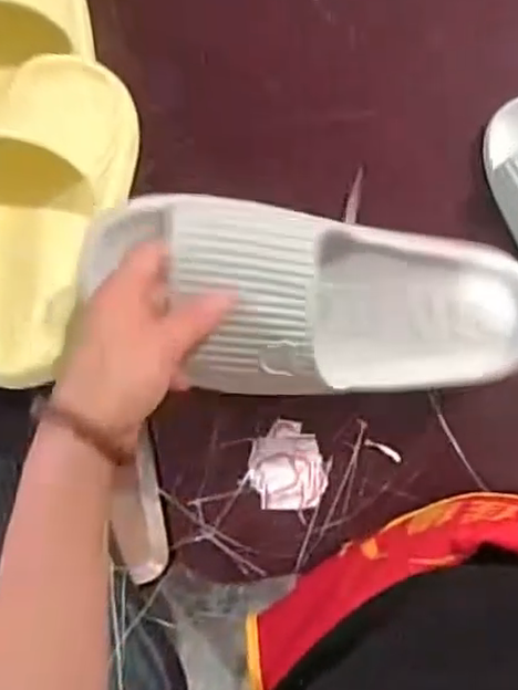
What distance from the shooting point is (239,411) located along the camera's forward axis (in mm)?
549

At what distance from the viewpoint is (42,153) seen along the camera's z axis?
1.649ft

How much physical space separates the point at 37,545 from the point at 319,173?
1.184ft

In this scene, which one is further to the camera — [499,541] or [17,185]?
[17,185]

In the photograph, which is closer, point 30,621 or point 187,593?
point 30,621

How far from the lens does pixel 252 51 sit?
1.983ft

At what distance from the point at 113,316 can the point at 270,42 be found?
1.095 feet

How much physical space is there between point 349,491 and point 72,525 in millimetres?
227

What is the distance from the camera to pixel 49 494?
361 mm

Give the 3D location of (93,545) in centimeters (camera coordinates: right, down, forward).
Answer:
(-8.0, 10.2, 37.4)

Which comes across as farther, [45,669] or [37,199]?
[37,199]

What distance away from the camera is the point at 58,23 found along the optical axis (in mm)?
595

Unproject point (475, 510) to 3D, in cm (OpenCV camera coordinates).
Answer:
(11.8, 9.0, 37.4)

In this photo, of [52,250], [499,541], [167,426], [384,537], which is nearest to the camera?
[499,541]

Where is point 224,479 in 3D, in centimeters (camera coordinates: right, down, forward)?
(-2.3, 10.2, 54.6)

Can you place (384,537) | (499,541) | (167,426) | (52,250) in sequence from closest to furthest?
1. (499,541)
2. (384,537)
3. (52,250)
4. (167,426)

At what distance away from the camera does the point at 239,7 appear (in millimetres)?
609

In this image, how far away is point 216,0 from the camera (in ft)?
2.008

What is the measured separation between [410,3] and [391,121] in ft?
0.299

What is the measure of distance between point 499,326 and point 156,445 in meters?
0.272

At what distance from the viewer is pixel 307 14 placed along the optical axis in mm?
599

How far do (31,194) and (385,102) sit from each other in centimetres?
27.5

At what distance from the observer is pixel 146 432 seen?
1.866ft
